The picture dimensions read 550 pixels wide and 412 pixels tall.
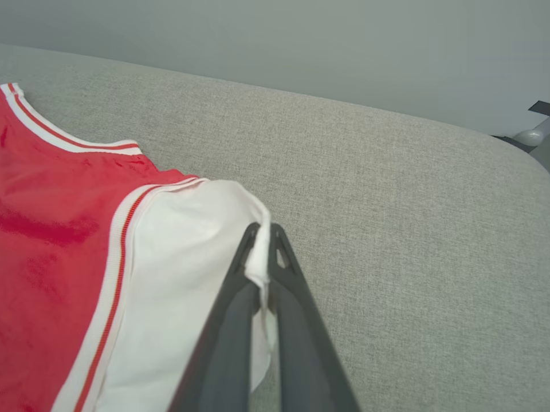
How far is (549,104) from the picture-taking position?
1.358ft

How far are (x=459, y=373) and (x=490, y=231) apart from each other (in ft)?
0.376

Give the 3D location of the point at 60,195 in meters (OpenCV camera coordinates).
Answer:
(-0.149, -0.007, 0.182)

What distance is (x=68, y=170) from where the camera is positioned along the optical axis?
0.197m

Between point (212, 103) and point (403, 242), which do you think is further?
point (212, 103)

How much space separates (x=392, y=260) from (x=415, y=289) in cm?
2.4

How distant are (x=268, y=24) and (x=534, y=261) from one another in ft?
1.345

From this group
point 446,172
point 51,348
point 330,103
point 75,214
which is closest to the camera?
point 51,348

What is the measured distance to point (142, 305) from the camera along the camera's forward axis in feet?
0.503

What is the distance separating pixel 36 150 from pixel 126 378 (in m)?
0.186

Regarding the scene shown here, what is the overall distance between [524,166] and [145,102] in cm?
37.0

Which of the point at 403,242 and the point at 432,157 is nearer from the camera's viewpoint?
the point at 403,242

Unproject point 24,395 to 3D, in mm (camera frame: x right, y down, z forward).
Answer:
(-137, 105, 138)

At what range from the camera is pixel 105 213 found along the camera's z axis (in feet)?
0.586

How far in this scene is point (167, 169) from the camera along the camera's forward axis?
0.214 metres

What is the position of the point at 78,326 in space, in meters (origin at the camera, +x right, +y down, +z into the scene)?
(-0.114, 0.070, 0.153)

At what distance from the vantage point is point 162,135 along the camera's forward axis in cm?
23.2

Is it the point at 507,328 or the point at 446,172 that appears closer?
the point at 507,328

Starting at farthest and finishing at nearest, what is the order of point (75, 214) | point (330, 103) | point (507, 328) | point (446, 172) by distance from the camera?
point (330, 103) → point (446, 172) → point (507, 328) → point (75, 214)

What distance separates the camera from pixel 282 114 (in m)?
0.268

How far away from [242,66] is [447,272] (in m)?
0.428

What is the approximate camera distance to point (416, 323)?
192 mm

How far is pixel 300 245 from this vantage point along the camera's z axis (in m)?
0.203
